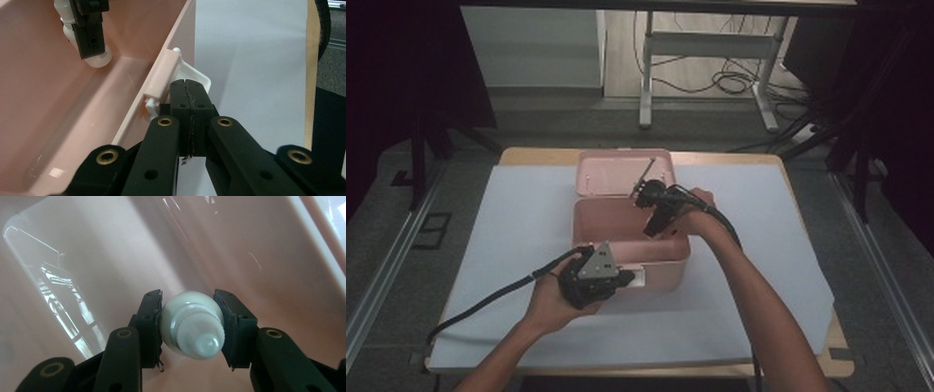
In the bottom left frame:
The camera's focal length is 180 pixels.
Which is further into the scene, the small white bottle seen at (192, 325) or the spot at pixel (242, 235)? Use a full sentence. In this photo, of the small white bottle seen at (192, 325) and the spot at pixel (242, 235), the more distant one is the spot at pixel (242, 235).
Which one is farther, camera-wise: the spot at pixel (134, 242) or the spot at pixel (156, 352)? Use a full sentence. Of the spot at pixel (134, 242) and the spot at pixel (156, 352), the one farther from the camera is the spot at pixel (134, 242).
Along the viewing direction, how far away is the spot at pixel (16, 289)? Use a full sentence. Judging by eye, the spot at pixel (16, 289) is 16.7 centimeters from the camera.
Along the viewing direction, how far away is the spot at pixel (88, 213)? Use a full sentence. The camera depth at the spot at pixel (88, 213) is 17.1 centimeters.
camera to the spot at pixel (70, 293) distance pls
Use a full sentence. From the viewpoint of this photo, the spot at pixel (70, 293) is 17.0 centimeters away.
